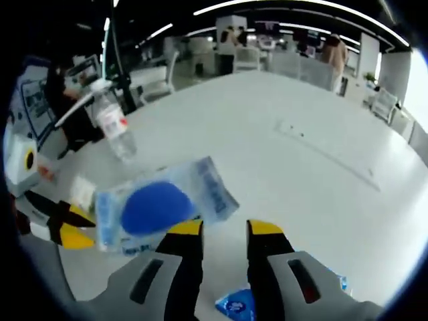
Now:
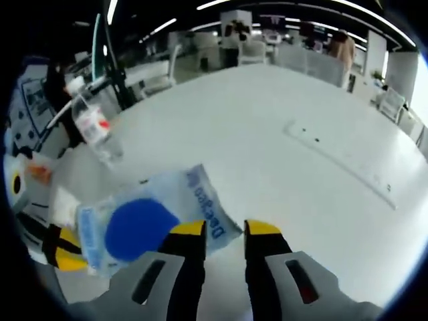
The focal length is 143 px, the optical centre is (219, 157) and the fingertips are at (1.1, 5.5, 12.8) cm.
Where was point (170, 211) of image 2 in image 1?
[183, 192]
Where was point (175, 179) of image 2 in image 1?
[187, 167]
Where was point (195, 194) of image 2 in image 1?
[204, 178]
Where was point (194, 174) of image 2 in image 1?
[203, 164]
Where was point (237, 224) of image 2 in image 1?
[236, 203]
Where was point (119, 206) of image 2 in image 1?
[136, 190]
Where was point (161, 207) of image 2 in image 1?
[176, 189]
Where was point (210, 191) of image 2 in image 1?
[217, 175]
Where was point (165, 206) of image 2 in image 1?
[179, 189]
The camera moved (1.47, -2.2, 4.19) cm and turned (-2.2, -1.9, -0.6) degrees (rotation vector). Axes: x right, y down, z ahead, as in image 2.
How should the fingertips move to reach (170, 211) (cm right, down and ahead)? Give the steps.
Same point in image 1: (183, 192)
Lens distortion: too large to triangulate
Estimated depth ≈ 14.1 cm
Right of the camera ≈ -5.4 cm
Down from the camera ≈ 6.0 cm
Offset = (right, down, depth) - fingertips = (-5.4, 6.0, 14.1) - (1.1, 5.5, 12.8) = (-6.5, 0.5, 1.3) cm
Between the fingers? no
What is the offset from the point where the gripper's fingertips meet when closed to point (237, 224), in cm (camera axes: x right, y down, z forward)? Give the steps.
Same point in image 1: (236, 203)
Lens distortion: too large to triangulate
Estimated depth ≈ 13.7 cm
Right of the camera ≈ 1.8 cm
Down from the camera ≈ 7.1 cm
Offset = (right, down, depth) - fingertips = (1.8, 7.1, 13.7) - (1.1, 5.5, 12.8) = (0.7, 1.6, 0.9) cm
Between the fingers? maybe
